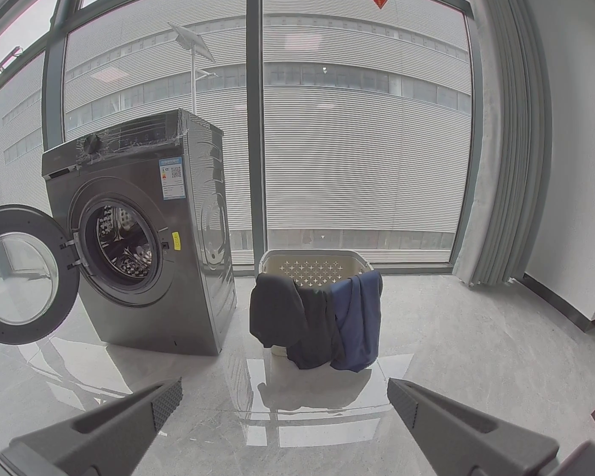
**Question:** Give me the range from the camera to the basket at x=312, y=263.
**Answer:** 90.4 centimetres

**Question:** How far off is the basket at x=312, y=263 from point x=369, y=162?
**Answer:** 80.8 centimetres

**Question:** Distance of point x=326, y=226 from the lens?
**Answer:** 143.6 centimetres

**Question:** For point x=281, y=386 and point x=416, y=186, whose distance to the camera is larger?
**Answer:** Point x=416, y=186

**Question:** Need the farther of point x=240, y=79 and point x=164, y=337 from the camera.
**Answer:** Point x=240, y=79

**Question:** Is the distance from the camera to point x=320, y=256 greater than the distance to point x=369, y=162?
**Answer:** No

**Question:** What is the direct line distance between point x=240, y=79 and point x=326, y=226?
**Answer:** 101.8 centimetres

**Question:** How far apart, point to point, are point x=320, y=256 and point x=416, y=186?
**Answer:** 96.6 centimetres

